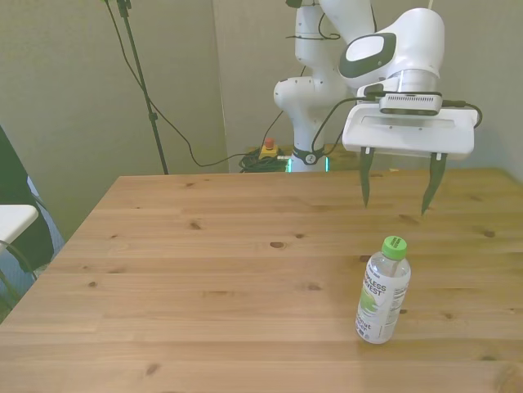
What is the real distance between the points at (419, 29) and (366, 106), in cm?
14.8
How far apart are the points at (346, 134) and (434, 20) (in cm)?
23.2
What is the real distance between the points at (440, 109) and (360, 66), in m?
0.154
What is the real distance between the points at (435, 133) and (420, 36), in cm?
16.3
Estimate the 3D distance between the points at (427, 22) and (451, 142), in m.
0.206
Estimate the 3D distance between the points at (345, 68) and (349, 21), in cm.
19.1
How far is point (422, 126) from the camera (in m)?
0.515
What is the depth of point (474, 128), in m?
0.488
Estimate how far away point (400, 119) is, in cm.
53.2
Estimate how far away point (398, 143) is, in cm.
52.2
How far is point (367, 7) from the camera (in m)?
0.686
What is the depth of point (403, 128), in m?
0.524
